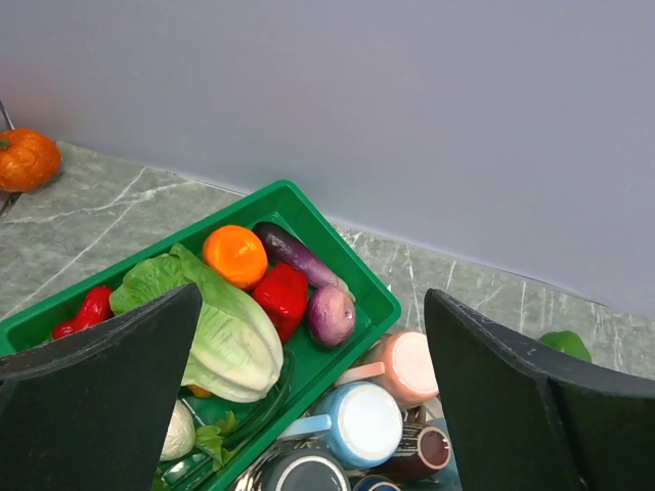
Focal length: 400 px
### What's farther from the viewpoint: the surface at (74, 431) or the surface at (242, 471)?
In terms of distance to the camera, between the surface at (74, 431) and the surface at (242, 471) the larger belongs to the surface at (242, 471).

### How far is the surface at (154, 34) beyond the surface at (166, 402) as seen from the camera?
The range offset of the surface at (154, 34) beyond the surface at (166, 402) is 28 cm.

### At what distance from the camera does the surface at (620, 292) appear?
From the lens, the surface at (620, 292) is about 72 cm away.

